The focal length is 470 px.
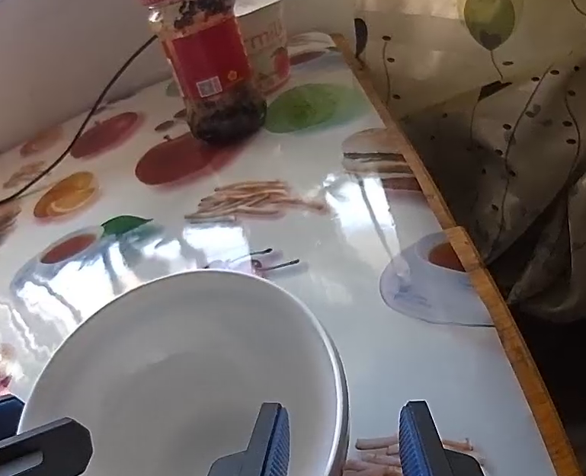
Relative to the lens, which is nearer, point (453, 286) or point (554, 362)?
point (453, 286)

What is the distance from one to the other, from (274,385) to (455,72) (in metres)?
0.351

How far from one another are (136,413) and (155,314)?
0.037 meters

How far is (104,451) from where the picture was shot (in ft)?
0.471

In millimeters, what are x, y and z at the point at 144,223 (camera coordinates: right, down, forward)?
(-103, -12, 314)

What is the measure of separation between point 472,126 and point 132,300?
353 millimetres

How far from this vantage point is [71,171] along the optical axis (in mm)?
429

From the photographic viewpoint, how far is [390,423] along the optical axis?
6.44 inches

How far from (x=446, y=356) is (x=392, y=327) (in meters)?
0.028

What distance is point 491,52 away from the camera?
34.3 cm

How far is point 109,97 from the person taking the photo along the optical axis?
561mm

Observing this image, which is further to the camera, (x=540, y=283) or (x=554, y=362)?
(x=554, y=362)

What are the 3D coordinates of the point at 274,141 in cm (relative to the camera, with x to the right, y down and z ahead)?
(-1.4, -7.3, 35.1)

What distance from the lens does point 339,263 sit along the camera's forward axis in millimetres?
234

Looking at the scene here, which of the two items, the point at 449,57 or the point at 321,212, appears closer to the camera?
the point at 321,212

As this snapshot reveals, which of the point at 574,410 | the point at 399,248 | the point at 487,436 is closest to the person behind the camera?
the point at 487,436

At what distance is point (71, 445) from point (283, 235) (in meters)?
0.167

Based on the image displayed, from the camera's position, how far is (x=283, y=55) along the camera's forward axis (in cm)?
42.5

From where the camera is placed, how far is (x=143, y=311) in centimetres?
16.2

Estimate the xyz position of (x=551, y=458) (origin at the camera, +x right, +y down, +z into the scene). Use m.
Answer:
(0.091, 0.077, 0.135)

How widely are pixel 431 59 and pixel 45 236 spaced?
36.9cm

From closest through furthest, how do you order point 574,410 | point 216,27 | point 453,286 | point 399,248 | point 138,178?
point 453,286 → point 399,248 → point 216,27 → point 138,178 → point 574,410

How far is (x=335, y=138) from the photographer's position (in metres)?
0.330
